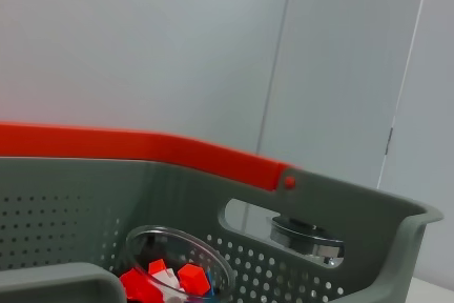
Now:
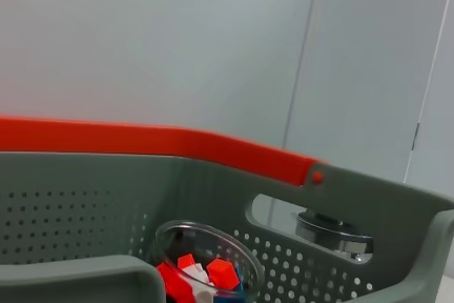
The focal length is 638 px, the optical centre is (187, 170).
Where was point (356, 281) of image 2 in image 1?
[328, 285]
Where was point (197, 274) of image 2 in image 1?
[167, 279]
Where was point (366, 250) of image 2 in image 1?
[338, 254]
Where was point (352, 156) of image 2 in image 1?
[326, 160]
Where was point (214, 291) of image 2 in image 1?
[185, 297]
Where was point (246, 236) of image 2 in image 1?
[219, 241]
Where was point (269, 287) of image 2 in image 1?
[242, 292]
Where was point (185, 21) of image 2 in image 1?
[158, 25]
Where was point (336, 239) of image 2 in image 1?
[310, 243]
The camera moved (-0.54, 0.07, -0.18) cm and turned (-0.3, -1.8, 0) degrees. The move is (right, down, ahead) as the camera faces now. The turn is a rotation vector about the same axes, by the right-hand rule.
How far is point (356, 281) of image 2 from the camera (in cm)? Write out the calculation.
Match in image 1: (328, 285)
Lens distortion: small
With the camera's turn undone = (328, 285) rotated by (0.3, 1.8, 0) degrees = (349, 282)
Disparity in x = 349 − 356 = -7 px, too small to triangulate
Depth ≈ 45.5 cm
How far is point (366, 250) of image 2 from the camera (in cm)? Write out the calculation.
Match in image 1: (338, 254)
Lens distortion: small
With the camera's turn undone = (338, 254) rotated by (0.3, 1.8, 0) degrees = (359, 251)
Disparity in x = 359 − 366 = -7 px, too small to triangulate
Depth ≈ 62.5 cm
